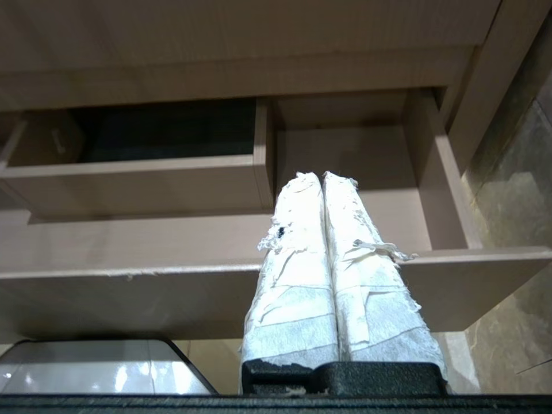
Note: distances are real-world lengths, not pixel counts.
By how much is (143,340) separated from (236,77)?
41.6 cm

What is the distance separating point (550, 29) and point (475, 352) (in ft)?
1.905

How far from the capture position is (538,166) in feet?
1.645

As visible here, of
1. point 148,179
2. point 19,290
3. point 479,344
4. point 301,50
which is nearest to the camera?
point 19,290

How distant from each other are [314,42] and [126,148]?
20.73 inches

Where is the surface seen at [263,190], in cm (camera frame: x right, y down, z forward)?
(-2.2, -2.9, 61.5)

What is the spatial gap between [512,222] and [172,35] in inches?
22.56

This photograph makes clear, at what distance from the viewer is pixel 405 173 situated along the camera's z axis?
681 mm

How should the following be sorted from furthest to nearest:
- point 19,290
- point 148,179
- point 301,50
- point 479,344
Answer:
point 479,344 → point 148,179 → point 301,50 → point 19,290

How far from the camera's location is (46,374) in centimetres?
55.8

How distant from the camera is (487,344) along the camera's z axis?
672 mm

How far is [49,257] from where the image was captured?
25.41 inches

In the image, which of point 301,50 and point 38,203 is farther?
point 38,203

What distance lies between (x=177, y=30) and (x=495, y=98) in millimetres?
471

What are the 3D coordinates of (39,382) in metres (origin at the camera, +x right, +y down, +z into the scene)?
(-0.360, 0.266, 0.570)

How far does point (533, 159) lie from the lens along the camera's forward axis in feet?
1.679

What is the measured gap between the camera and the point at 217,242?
0.634 metres

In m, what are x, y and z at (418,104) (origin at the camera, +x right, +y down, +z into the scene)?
(0.243, -0.175, 0.623)

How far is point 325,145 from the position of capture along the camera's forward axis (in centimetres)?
74.2

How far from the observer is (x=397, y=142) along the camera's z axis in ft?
2.381

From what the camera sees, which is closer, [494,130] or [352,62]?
[352,62]

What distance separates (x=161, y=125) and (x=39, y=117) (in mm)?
252

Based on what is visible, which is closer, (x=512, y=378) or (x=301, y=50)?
(x=301, y=50)
